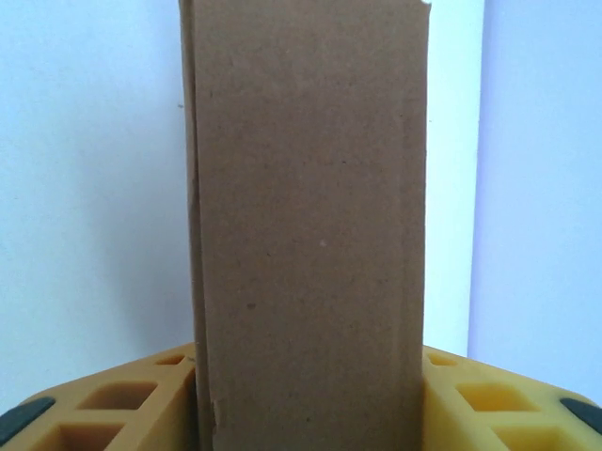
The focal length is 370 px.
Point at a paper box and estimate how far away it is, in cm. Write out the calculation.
Position in the image: (306, 188)
Edges: (189, 225), (424, 225)
Size in the image = 424 - 189 = 235 px
Physical size ≈ 4.3 cm
Depth = focal length · physical size / size in the image = 370 · 4.3 / 235 = 6.8 cm
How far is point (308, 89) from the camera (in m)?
0.063
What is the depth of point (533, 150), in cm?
36.4
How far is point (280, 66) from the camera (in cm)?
6.2
